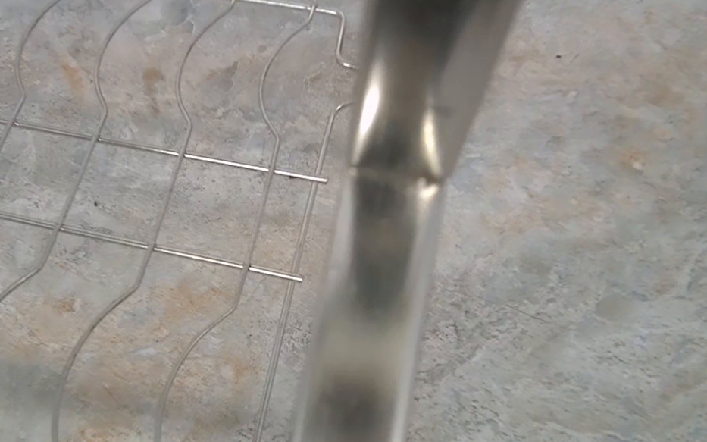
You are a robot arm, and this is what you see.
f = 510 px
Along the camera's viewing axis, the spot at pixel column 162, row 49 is 27.9 cm out.
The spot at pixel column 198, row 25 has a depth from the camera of 29.0 cm.
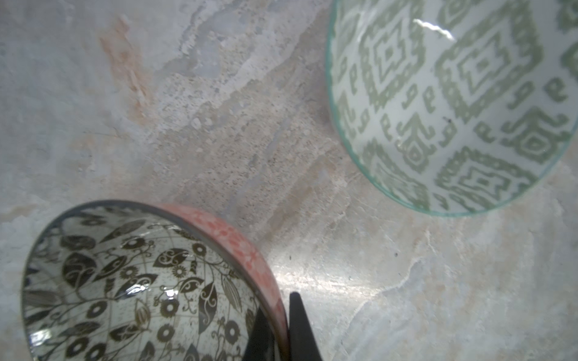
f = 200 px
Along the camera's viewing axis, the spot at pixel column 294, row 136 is 13.6 cm out.
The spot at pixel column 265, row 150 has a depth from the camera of 13.4 cm.
